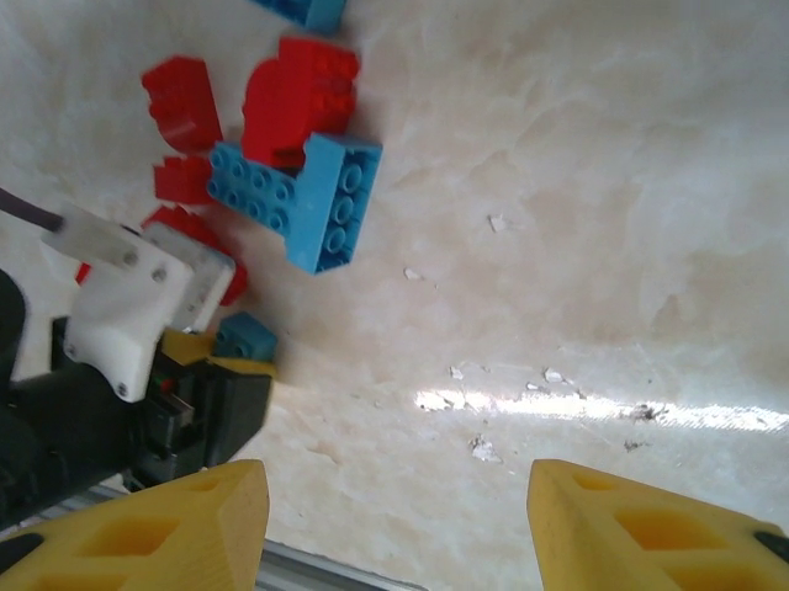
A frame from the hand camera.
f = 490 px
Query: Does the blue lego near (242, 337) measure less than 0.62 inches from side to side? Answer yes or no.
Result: No.
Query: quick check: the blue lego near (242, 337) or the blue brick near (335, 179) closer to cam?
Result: The blue brick.
